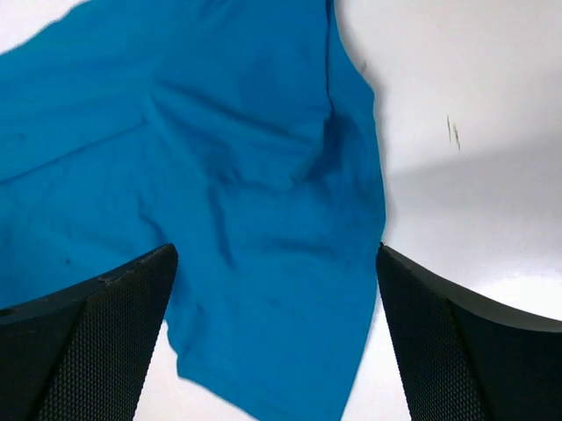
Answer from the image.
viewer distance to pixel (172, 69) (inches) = 11
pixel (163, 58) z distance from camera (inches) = 11
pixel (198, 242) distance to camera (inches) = 12
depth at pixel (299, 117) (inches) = 10
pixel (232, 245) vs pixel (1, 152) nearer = pixel (232, 245)
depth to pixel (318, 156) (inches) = 10
